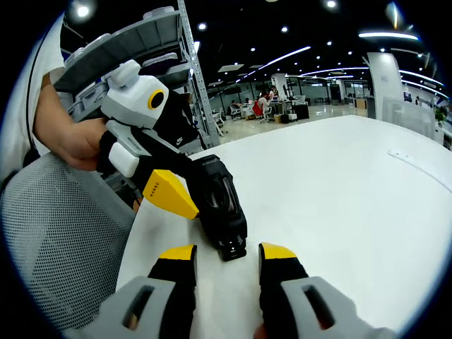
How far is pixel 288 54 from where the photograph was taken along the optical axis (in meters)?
3.643

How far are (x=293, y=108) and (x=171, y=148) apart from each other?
4.603 m

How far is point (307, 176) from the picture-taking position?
227 mm

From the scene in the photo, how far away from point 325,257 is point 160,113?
10.26 inches

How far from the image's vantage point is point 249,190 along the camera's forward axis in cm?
23.7

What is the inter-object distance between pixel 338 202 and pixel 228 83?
6.477 metres

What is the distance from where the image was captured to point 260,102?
4.610 meters

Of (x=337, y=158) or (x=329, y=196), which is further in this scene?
(x=337, y=158)

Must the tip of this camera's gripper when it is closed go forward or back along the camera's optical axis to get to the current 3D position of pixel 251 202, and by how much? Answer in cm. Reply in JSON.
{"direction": "forward", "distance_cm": 8.1}

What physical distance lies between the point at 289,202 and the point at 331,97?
7.136 meters

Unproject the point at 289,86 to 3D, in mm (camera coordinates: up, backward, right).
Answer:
(3530, -4868, 2460)

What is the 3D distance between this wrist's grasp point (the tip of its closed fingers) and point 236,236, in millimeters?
10

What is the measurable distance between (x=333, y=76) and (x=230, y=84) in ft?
15.592

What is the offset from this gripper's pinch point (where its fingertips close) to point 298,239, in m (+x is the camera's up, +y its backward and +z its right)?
(-0.005, -0.006, 0.068)

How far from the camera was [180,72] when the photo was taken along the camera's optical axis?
782mm

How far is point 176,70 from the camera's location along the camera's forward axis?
72.7 cm

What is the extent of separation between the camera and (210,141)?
970mm

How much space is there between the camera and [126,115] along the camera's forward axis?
0.406 ft

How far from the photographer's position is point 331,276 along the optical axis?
0.267 feet

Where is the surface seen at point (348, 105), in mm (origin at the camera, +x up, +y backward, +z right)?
(2982, -4305, 5128)

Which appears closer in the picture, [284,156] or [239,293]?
[239,293]

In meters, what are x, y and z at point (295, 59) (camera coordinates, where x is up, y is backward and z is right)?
(4.449, -4.065, 2.595)

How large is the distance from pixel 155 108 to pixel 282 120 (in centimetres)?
439.7

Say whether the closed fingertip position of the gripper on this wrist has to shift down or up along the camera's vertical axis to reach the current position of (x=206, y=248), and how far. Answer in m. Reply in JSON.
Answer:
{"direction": "down", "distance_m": 0.020}

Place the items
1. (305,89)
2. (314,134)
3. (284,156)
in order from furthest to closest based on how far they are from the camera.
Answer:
(305,89)
(314,134)
(284,156)

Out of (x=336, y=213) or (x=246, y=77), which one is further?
(x=246, y=77)

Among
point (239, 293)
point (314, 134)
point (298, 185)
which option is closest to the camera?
point (239, 293)
